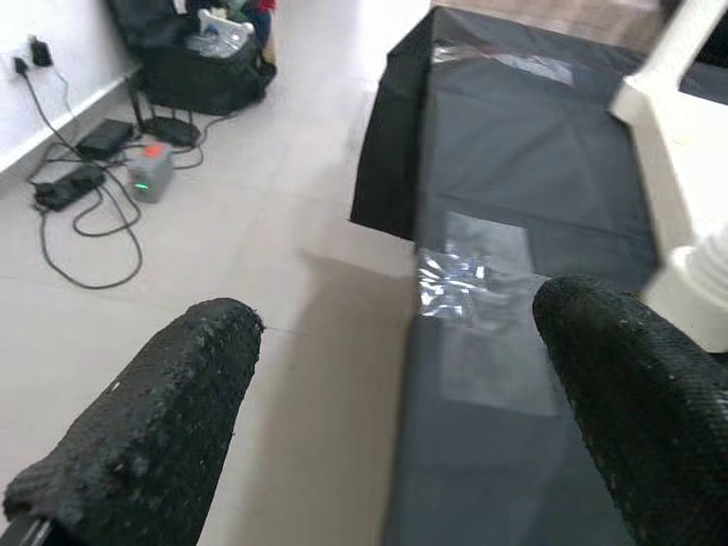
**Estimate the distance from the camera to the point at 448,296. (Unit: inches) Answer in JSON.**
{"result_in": 12.4}

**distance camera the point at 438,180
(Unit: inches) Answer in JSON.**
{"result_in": 16.3}

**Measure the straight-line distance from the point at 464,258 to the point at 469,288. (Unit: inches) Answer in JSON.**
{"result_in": 1.2}

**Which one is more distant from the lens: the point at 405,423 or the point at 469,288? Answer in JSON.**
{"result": "point at 469,288"}

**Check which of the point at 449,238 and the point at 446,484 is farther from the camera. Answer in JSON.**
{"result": "point at 449,238"}

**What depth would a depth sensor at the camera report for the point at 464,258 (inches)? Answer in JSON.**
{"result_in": 13.5}

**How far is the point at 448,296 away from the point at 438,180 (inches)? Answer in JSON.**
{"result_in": 5.5}

